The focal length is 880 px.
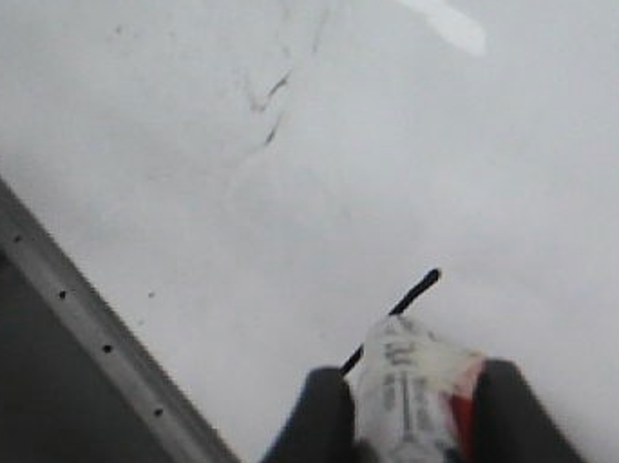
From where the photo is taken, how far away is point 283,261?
279 mm

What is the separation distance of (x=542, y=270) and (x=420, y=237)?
37mm

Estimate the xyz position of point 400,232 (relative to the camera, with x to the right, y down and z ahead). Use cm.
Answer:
(2.6, 0.0, 25.1)

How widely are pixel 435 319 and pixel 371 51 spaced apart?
78 millimetres

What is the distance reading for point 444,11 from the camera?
0.772 ft

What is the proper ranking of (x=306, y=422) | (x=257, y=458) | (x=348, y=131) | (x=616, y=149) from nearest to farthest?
(x=306, y=422) < (x=616, y=149) < (x=348, y=131) < (x=257, y=458)

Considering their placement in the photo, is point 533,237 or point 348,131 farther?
point 348,131

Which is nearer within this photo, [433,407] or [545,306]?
[433,407]

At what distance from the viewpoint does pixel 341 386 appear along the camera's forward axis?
107 mm

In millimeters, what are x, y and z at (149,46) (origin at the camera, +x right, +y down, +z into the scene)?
(-54, -63, 309)

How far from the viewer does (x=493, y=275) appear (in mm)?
233

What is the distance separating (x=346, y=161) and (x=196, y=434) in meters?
0.110

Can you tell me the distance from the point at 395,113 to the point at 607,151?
0.064m

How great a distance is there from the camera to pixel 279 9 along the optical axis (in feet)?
0.890

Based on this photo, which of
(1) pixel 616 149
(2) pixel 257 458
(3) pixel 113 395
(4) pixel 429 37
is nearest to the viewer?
(1) pixel 616 149

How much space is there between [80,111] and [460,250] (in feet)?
0.538

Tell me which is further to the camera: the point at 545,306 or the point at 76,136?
the point at 76,136

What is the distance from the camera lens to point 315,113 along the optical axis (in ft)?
0.873

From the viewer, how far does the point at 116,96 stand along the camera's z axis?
322 millimetres

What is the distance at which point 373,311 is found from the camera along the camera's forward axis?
0.259 m

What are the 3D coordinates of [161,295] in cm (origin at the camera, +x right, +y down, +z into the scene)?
(-5.0, 2.2, 31.5)

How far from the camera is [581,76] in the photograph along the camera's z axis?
212mm
